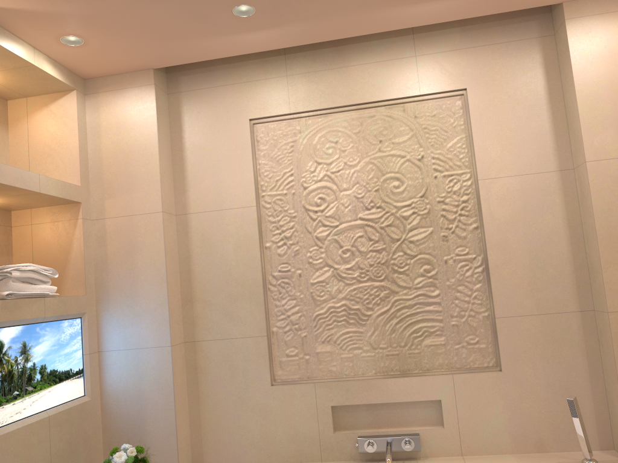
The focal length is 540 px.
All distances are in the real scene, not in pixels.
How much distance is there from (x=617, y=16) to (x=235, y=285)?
2.10 m

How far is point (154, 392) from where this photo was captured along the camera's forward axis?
251 centimetres

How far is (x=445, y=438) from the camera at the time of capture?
2423 mm

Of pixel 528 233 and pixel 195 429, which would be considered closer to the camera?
pixel 528 233

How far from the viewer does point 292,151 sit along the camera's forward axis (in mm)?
2678

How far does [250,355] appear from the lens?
2.60 metres

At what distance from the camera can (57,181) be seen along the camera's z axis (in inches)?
94.1

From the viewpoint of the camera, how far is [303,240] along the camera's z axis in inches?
104

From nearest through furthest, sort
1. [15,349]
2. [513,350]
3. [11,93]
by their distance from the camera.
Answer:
1. [15,349]
2. [513,350]
3. [11,93]

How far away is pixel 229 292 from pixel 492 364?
1.28m

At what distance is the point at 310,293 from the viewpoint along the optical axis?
260 centimetres

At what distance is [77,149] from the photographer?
2.59 meters

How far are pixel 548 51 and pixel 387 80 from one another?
748mm

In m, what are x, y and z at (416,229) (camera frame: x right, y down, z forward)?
(0.51, -0.01, 2.55)

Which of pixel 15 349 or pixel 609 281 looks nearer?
pixel 15 349

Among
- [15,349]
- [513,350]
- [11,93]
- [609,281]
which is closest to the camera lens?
[15,349]

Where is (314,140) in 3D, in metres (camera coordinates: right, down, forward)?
(0.03, -0.46, 2.67)

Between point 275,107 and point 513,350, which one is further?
point 275,107

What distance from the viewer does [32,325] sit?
2.16 meters

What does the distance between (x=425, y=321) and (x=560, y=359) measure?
61 cm

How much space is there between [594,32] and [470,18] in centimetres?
55

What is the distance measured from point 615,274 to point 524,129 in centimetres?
75

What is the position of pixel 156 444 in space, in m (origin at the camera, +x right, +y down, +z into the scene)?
(-0.71, 0.99, 2.48)
